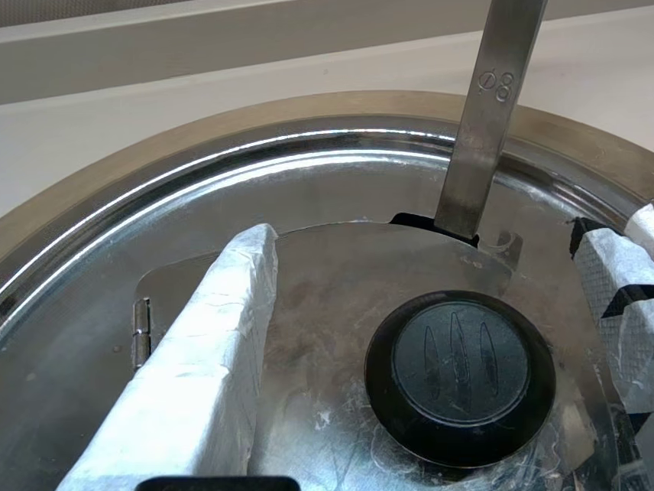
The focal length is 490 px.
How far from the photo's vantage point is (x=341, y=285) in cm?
14.3

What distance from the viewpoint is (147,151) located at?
195 millimetres

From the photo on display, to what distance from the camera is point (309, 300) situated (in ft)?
0.459

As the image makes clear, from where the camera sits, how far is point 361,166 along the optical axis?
18.6cm

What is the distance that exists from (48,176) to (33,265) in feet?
0.185

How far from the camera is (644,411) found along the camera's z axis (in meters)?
0.080

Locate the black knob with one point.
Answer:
[459, 375]

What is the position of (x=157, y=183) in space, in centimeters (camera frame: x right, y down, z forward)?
(-5.8, -2.2, 18.2)

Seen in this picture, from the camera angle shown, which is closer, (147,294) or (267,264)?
(267,264)

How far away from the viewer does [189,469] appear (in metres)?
0.066

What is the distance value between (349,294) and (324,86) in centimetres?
12.1

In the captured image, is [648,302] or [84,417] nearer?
[648,302]

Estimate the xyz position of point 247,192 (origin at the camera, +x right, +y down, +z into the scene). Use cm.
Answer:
(-2.8, -1.9, 18.5)

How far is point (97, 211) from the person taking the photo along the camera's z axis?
0.176 m

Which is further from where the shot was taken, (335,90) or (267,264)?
(335,90)

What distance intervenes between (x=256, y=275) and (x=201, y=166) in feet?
0.297

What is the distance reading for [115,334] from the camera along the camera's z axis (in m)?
0.157

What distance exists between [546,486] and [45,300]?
154 mm

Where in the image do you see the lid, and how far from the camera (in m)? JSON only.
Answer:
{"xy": [325, 285], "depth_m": 0.143}
